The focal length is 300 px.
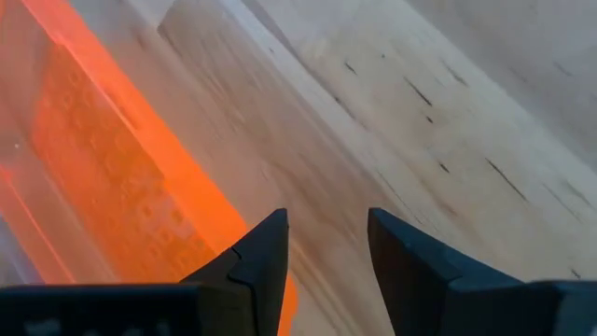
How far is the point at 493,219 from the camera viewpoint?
114mm

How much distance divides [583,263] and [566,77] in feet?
0.213

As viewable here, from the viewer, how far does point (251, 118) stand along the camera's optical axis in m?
0.147

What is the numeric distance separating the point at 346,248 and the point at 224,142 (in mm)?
79

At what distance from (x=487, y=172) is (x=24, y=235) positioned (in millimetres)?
302

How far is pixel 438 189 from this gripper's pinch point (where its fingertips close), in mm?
45

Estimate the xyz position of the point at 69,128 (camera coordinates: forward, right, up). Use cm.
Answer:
(19.1, -15.0, 2.7)

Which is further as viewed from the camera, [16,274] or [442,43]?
[16,274]

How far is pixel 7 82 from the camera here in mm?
214

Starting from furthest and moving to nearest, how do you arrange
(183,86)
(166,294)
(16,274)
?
(16,274), (183,86), (166,294)

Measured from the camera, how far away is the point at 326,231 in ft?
0.455

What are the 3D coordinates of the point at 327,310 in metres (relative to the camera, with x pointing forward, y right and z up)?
(0.142, 0.011, -0.066)

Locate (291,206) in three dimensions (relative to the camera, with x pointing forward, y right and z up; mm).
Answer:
(144, -6, -17)

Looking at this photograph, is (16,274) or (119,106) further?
(16,274)

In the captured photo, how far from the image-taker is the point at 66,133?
0.633 feet

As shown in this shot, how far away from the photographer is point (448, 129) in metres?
0.117

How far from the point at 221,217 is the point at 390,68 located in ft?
0.347

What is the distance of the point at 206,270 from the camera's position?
0.207 feet

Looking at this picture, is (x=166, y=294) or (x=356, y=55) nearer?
(x=166, y=294)

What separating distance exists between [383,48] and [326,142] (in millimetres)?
45

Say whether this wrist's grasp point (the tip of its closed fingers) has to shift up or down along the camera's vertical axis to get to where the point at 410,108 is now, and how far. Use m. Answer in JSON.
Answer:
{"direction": "up", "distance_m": 0.043}

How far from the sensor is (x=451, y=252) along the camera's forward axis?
0.072m

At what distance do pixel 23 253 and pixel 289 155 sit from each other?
0.232 m

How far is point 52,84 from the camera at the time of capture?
0.629ft

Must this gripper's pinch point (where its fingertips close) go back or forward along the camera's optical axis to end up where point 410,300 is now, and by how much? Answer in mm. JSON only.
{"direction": "back", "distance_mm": 35}

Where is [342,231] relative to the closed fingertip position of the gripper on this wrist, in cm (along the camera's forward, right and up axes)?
(2.7, 0.7, -0.9)

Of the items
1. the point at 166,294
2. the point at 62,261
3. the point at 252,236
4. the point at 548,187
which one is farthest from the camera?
the point at 62,261
